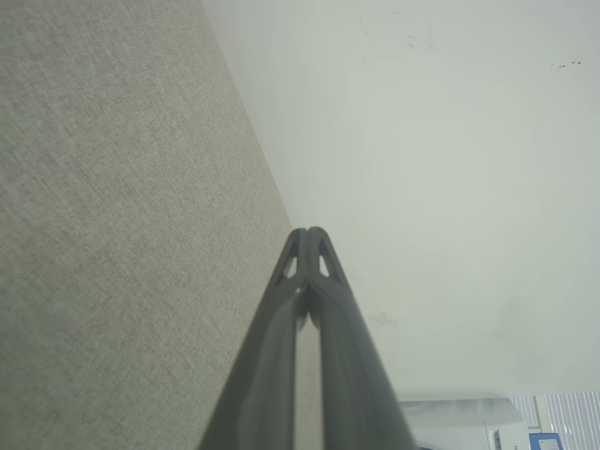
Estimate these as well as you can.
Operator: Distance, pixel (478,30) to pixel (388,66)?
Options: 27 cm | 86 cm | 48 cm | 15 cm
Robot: 15 cm
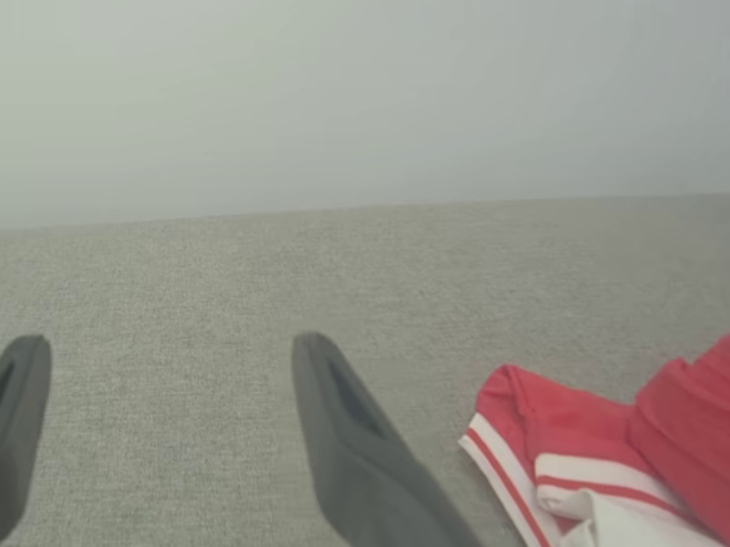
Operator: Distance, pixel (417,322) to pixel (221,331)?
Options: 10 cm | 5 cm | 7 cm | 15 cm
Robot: 10 cm
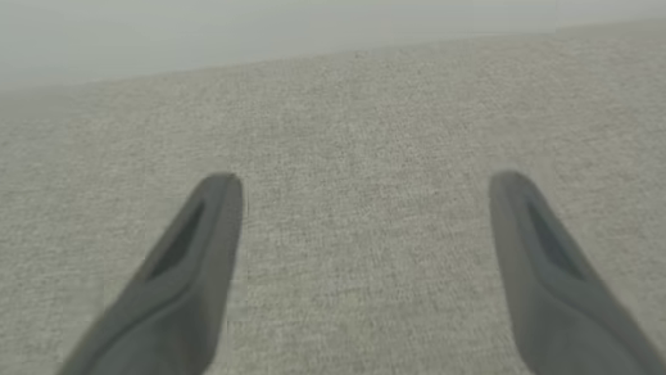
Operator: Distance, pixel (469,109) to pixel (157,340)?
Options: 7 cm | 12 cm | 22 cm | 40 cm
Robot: 22 cm
